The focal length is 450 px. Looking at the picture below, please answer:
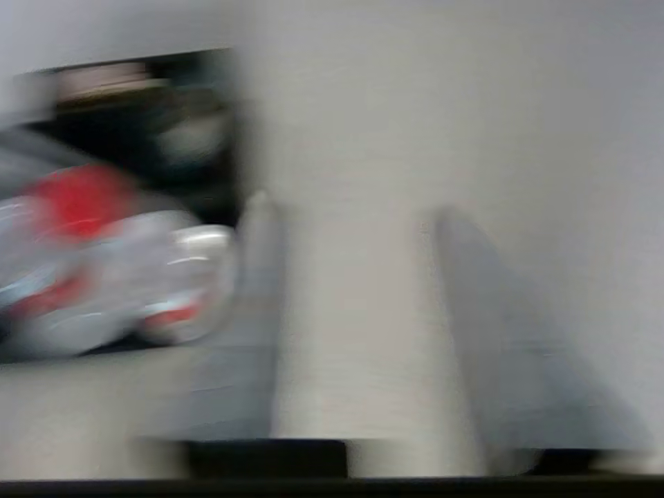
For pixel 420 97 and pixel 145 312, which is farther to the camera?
pixel 420 97

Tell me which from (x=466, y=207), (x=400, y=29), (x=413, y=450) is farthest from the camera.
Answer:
(x=400, y=29)

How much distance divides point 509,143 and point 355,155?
0.156 meters

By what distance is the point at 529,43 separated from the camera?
49.8 centimetres

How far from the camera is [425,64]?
19.25 inches

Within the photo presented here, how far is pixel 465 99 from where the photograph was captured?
471 mm

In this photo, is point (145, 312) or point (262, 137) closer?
point (145, 312)

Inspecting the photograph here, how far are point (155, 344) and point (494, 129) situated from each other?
38.5 centimetres

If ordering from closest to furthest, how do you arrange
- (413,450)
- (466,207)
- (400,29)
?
(413,450), (466,207), (400,29)

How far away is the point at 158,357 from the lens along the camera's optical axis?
382mm

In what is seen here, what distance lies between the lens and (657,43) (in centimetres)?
49.3

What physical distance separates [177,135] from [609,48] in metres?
0.468

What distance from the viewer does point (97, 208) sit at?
1.204ft

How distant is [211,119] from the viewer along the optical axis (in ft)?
1.325

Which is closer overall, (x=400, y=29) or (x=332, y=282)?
(x=332, y=282)

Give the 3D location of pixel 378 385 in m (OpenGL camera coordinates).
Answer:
(0.038, -0.114, -0.372)

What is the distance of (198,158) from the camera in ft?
1.304

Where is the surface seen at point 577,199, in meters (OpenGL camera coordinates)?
(0.233, 0.047, -0.428)

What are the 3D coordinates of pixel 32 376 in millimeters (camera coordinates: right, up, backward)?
(-260, -111, -378)

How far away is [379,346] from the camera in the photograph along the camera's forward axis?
38.3 centimetres

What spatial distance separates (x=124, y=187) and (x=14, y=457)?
0.784 feet

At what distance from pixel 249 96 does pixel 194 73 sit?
8.6 cm

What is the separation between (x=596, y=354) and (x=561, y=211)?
0.133 metres
